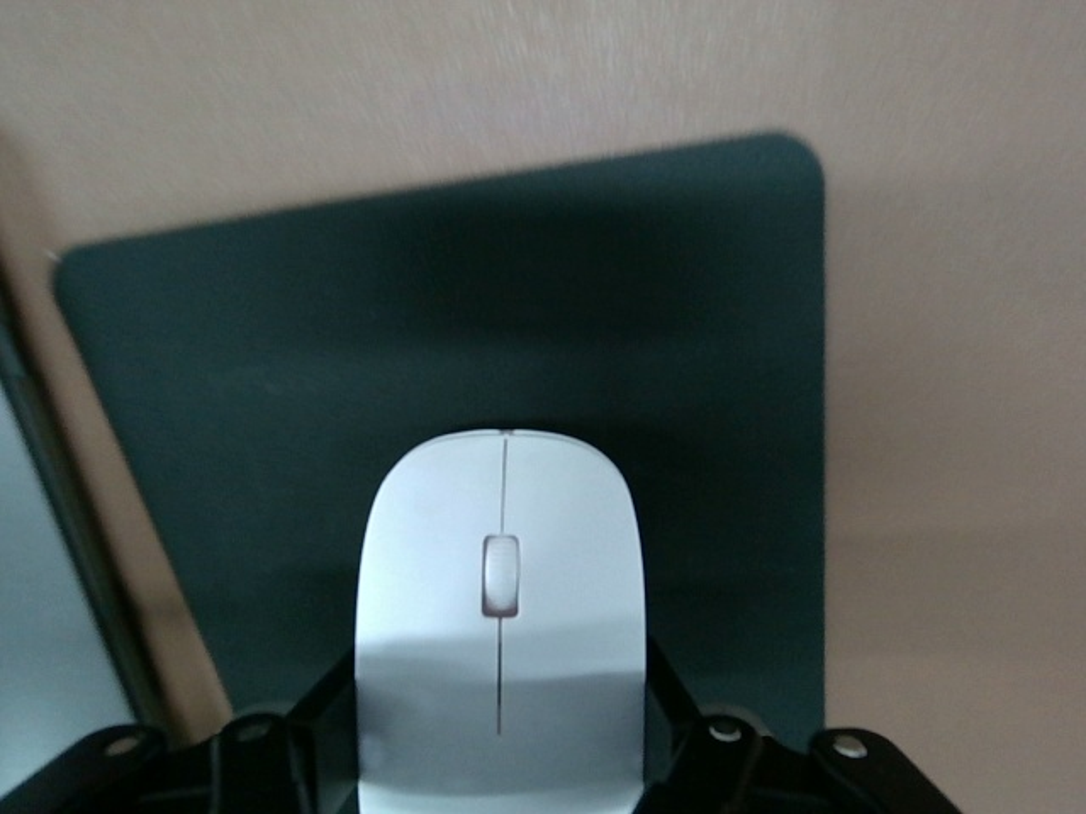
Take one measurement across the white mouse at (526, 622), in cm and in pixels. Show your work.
Real size ≈ 5.8 cm
Edges: (357, 622), (643, 622)
Size in the image = 643 − 357 = 286 px
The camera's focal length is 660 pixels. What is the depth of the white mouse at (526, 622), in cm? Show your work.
Distance = focal length × real size ÷ size in the image = 660 × 5.8 ÷ 286 = 13.4 cm
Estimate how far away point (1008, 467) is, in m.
0.15
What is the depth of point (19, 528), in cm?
15.2
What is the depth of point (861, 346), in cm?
14.2
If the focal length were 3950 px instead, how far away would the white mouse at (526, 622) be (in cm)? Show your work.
Distance = focal length × real size ÷ size in the image = 3950 × 5.8 ÷ 286 = 80.1 cm
